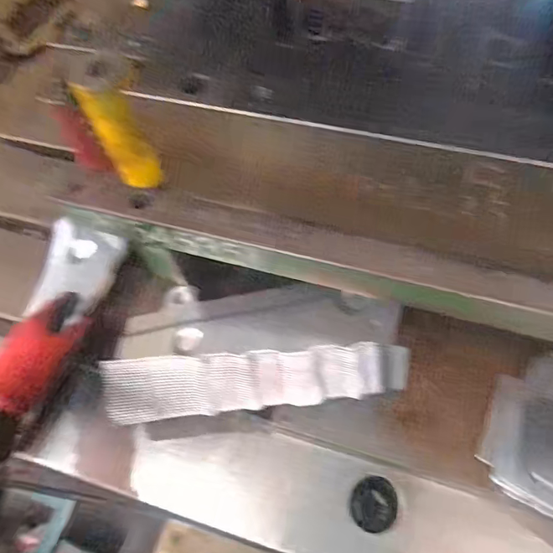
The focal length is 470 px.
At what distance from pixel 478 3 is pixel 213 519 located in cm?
53.0

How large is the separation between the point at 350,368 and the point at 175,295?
23.3 cm

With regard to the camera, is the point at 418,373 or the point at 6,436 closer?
the point at 6,436

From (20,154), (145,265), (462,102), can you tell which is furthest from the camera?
(20,154)

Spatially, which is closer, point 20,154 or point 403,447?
point 403,447

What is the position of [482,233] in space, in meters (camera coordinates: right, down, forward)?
(0.159, -0.033, 0.355)

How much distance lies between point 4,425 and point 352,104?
1.308ft

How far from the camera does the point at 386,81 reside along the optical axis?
0.321 metres

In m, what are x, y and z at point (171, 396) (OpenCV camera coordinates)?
(-0.102, 0.118, 0.476)

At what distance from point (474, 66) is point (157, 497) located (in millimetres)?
507

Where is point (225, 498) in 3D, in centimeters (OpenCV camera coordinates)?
(-5.4, 24.1, 52.3)

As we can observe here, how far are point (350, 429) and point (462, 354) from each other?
0.146 m

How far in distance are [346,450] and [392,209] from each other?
270mm

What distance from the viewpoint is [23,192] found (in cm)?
87.6

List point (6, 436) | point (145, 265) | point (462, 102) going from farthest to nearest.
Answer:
point (145, 265) → point (6, 436) → point (462, 102)

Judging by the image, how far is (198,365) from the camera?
17.77 inches

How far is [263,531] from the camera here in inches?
20.22

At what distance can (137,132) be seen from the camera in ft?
1.352

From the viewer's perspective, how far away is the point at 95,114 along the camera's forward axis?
1.334 ft

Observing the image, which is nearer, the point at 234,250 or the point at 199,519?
the point at 234,250

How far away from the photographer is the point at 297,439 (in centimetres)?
52.2

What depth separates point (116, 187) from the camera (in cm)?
48.3

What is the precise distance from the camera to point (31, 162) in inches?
34.03
